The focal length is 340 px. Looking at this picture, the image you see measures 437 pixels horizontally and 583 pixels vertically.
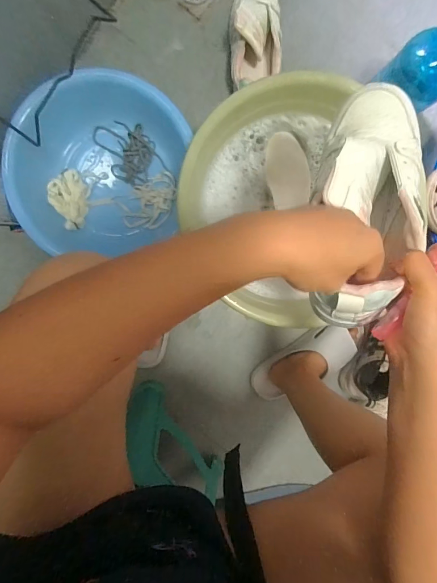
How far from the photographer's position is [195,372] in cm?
76.1

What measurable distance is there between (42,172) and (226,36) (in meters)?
0.438

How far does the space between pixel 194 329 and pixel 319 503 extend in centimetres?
41.6

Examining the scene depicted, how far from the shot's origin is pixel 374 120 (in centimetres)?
33.2

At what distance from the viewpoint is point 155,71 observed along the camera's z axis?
0.685 m

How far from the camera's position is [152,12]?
665 millimetres

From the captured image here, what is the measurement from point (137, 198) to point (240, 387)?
1.517 feet

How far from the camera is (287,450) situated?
775mm

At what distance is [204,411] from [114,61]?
74.7 cm

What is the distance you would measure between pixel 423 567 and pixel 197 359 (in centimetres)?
53.4

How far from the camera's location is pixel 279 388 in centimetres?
70.3

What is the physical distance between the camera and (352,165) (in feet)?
0.955

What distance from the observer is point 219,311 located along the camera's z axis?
73.9 centimetres

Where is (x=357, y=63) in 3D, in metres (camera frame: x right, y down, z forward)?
(0.275, -0.449, 0.681)

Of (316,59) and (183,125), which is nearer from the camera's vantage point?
(183,125)

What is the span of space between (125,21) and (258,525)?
2.841ft

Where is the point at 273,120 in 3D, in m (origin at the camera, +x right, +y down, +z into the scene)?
(0.099, -0.308, 0.622)

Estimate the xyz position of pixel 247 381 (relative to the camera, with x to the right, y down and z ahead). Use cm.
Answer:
(6.6, 20.2, 77.5)

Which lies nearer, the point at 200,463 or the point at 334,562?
the point at 334,562

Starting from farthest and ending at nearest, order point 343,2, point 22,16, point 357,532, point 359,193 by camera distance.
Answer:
1. point 343,2
2. point 22,16
3. point 357,532
4. point 359,193

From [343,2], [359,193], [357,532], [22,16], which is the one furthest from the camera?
[343,2]

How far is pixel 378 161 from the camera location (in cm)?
31.8
